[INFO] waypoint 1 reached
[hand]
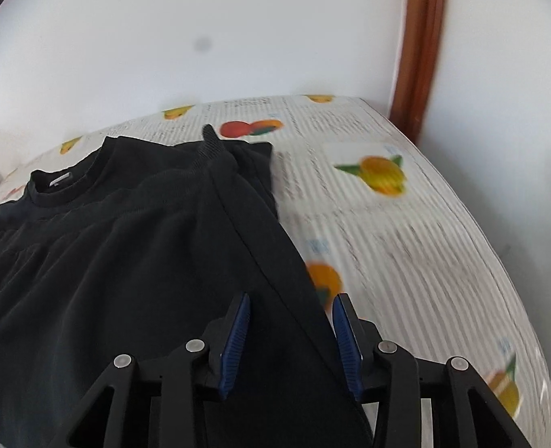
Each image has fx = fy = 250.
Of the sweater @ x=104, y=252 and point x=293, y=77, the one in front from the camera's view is the sweater @ x=104, y=252.
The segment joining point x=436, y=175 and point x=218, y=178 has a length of 251 millimetres.
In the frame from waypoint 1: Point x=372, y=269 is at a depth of 180 millimetres.
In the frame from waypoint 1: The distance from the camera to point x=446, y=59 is 300 millimetres.
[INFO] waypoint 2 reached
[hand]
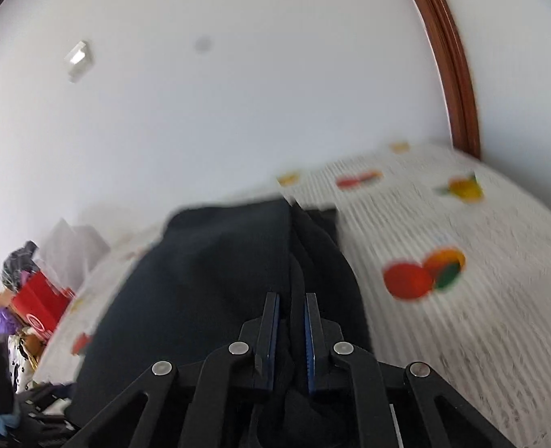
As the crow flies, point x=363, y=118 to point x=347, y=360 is 505 millimetres.
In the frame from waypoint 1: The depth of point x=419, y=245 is 192 millimetres.
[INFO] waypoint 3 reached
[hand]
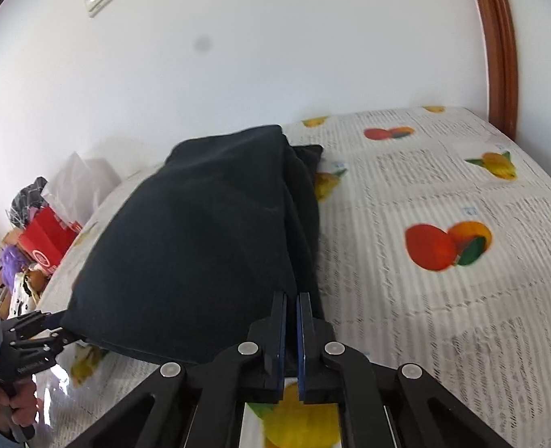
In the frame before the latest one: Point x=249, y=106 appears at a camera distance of 458 millimetres.
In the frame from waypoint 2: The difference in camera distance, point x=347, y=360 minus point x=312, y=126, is -412 millimetres.
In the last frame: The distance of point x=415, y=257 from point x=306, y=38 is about 420 millimetres.
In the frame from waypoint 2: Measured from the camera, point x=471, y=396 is 98 millimetres away.
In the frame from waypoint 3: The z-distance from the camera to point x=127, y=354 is 158 millimetres.
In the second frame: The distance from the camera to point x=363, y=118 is 470 millimetres.
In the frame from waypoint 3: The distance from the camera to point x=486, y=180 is 216 millimetres.
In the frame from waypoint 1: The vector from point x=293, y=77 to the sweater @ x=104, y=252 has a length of 402 millimetres.
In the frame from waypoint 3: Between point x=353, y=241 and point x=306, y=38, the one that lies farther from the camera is point x=306, y=38.
